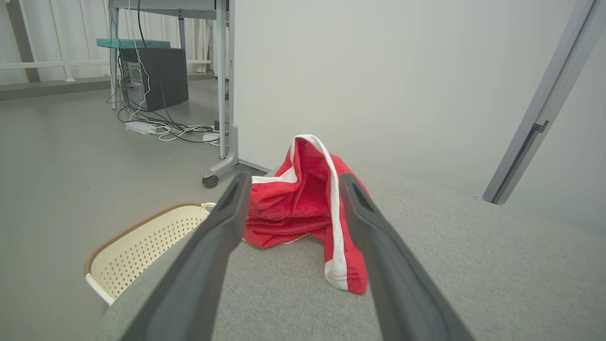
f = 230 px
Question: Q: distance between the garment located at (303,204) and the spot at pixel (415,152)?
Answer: 61.9 cm

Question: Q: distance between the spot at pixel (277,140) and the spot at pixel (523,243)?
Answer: 83.3 cm

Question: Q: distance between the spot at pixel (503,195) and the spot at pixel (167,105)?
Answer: 234.4 cm

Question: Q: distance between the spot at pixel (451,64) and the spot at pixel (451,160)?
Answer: 28.7 cm

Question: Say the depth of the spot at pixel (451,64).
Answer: 63.5 cm

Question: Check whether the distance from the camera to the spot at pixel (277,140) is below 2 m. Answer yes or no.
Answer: Yes

